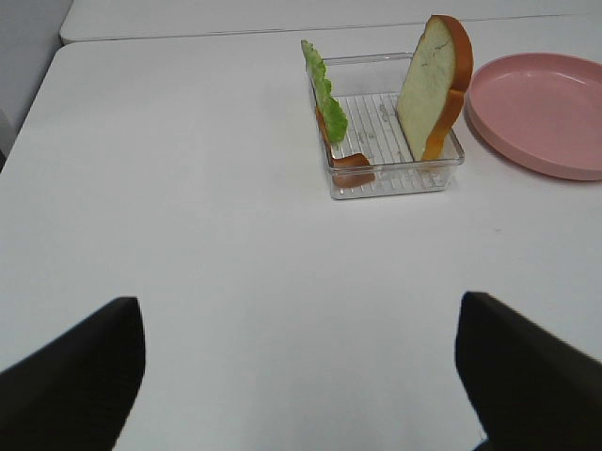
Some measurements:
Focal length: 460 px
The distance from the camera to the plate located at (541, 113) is 55.7 cm.
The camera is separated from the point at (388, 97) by 58.8 cm.
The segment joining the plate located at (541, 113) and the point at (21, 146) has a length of 60.5 cm.
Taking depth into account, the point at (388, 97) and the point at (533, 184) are 20.1 cm apart.
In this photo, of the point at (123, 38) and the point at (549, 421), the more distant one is the point at (123, 38).
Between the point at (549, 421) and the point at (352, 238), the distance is 36.2 cm.
